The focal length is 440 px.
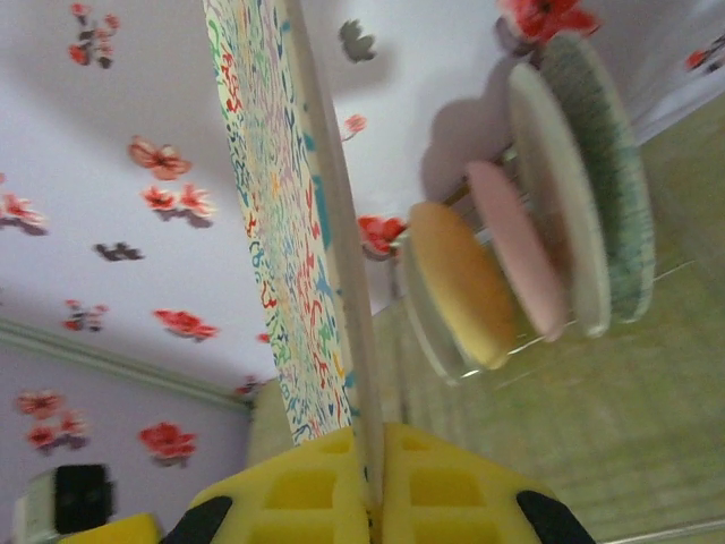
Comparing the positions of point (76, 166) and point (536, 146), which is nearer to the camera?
point (536, 146)

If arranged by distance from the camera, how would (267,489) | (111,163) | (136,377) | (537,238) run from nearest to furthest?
(267,489), (537,238), (111,163), (136,377)

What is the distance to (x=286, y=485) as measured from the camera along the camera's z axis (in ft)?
0.230

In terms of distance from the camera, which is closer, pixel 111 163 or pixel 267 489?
pixel 267 489

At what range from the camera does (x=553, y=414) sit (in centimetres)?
46.0

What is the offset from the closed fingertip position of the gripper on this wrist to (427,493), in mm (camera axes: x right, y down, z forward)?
(8, -1, -21)

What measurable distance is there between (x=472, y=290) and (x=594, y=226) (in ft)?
0.464

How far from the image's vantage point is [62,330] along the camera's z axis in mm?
821

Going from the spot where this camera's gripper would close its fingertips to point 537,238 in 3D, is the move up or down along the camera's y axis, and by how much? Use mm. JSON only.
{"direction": "up", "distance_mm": 66}

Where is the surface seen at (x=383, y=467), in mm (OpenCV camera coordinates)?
(3, 31, 71)

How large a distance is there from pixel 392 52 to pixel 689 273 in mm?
358

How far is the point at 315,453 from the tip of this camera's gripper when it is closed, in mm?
20

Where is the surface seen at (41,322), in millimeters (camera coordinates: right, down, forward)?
(-595, 91, 801)

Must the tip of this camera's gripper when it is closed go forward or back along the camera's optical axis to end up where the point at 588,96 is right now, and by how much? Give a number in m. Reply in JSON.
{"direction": "forward", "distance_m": 0.216}

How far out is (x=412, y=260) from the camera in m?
0.467

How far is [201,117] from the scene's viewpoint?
0.492 meters

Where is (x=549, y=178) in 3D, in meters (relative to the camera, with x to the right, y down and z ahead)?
(0.172, -0.088, 0.411)

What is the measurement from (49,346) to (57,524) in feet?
2.233

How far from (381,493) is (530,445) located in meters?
0.461

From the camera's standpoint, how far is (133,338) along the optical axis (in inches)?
33.10

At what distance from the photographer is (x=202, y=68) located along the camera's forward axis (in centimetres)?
45.1

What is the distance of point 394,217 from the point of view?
1.987 ft

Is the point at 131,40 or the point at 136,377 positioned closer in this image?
the point at 131,40

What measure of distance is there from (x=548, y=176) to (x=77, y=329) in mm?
842

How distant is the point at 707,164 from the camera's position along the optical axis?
445 mm

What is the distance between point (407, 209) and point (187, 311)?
440mm

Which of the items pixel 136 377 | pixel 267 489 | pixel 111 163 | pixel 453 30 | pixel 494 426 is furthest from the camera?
pixel 136 377
